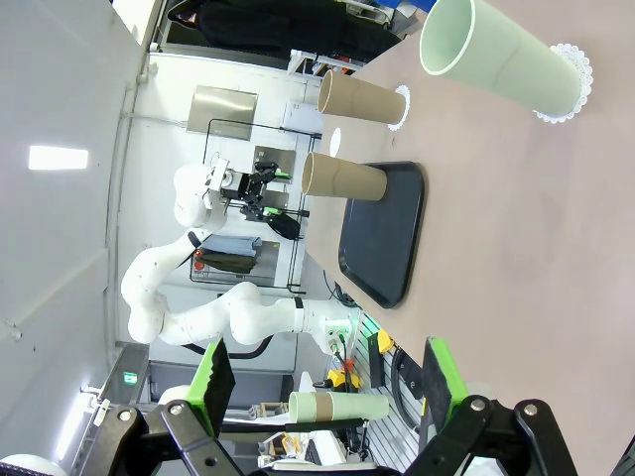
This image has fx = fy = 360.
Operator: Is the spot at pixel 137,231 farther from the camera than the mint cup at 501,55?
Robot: Yes.
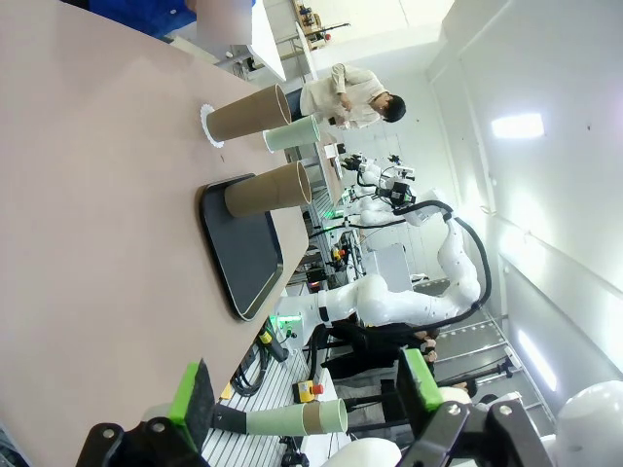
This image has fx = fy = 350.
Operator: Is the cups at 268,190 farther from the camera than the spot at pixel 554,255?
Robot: No.
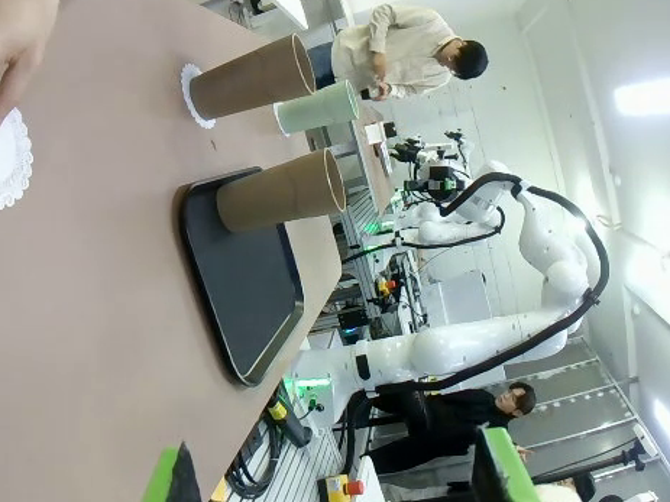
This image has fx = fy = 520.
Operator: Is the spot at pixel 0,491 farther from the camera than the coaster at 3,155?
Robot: No.
